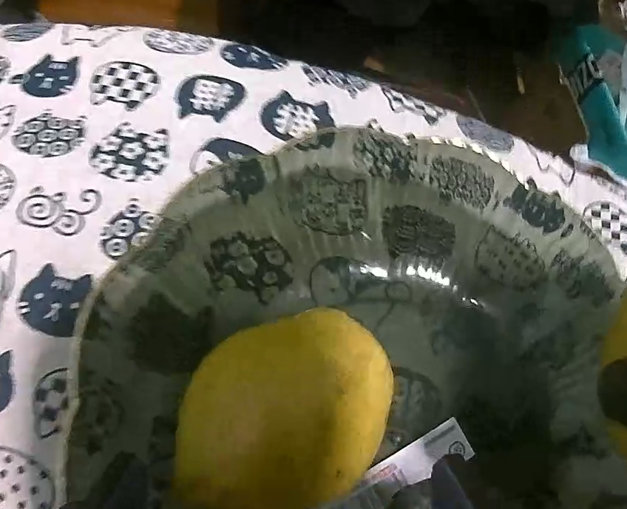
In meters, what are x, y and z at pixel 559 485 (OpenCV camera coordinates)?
(0.119, 0.102, 0.171)

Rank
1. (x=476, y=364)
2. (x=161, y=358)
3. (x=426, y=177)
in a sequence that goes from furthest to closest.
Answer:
(x=426, y=177) → (x=476, y=364) → (x=161, y=358)

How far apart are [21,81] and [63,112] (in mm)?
48

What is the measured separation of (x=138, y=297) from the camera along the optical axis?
18.3 centimetres

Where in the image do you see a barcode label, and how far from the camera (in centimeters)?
[394, 482], 16.7 centimeters

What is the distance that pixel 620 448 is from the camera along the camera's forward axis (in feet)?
0.364

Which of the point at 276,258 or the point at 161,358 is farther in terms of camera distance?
the point at 276,258

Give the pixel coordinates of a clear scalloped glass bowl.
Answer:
[361, 141]

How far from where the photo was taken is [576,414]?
0.187m

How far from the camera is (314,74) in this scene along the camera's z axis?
0.254 metres

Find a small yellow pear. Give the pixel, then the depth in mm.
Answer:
[283, 415], 115 mm

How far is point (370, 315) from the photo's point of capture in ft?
0.683

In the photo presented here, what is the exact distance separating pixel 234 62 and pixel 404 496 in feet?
0.796

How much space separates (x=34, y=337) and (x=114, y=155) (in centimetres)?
10.1

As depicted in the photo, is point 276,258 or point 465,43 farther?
point 465,43

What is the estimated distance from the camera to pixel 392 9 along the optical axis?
16.18 inches

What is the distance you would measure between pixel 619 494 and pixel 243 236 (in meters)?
0.227

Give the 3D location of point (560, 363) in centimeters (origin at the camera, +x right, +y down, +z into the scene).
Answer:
(12.6, 5.0, 20.2)

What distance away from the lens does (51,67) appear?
0.759 ft

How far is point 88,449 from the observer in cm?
12.5
